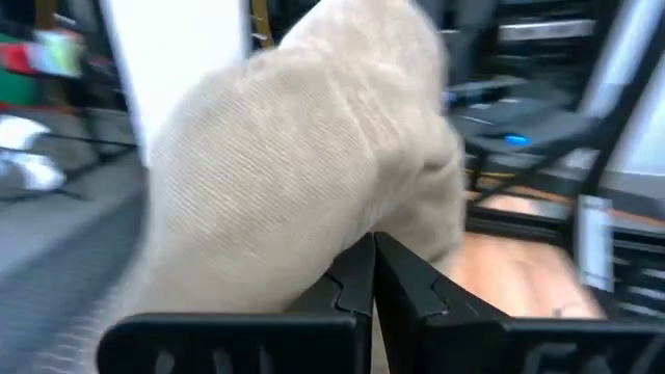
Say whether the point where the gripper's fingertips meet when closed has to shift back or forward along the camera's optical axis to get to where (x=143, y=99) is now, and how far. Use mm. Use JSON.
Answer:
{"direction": "forward", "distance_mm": 300}

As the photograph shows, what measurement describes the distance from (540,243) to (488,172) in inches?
12.90

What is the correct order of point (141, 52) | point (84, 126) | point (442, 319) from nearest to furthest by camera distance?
point (442, 319) → point (141, 52) → point (84, 126)

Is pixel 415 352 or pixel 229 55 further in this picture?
pixel 229 55

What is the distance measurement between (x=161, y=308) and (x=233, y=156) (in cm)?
3.6

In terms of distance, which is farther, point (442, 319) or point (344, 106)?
point (344, 106)

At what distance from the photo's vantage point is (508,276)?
554mm

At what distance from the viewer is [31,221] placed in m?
1.926

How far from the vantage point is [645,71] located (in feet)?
1.559

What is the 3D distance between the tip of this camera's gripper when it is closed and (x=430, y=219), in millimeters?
28

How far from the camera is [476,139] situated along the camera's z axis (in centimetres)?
95.0

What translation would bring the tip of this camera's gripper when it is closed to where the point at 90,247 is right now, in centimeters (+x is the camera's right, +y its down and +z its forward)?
(-25.8, 3.9, 22.8)

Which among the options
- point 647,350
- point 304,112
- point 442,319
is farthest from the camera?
point 304,112

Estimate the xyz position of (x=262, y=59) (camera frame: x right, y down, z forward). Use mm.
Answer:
(-18, -32, 81)

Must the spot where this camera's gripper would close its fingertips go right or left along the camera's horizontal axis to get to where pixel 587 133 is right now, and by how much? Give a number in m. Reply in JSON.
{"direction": "right", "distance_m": 0.395}

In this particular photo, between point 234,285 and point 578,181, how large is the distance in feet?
2.217

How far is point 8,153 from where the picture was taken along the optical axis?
1.978 metres

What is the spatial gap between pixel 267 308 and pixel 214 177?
30 mm

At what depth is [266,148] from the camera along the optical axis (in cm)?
7.3

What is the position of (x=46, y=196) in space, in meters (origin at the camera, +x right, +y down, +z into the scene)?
(-1.879, 0.040, 2.161)

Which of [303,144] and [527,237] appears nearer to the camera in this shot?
[303,144]

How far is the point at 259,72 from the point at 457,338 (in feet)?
0.220

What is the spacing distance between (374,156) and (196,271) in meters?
0.047

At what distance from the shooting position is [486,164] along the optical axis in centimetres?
92.8

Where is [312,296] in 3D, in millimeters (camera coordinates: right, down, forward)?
(-5, 21, 65)

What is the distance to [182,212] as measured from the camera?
0.069m

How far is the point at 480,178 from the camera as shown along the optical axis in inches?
36.43
